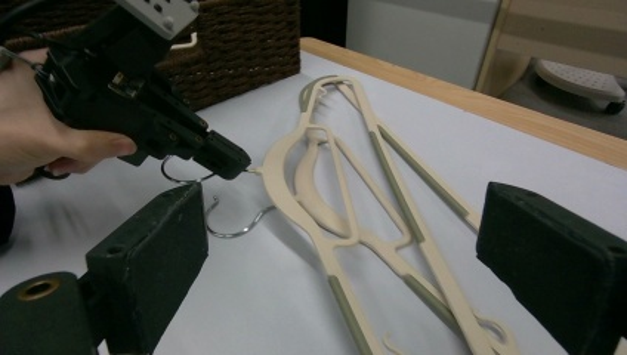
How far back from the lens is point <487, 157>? 12.5 inches
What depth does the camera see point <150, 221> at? 2.8 inches
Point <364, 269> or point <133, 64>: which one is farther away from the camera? point <364, 269>
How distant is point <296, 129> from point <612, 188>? 11.7 inches
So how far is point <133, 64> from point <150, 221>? 6.3 inches
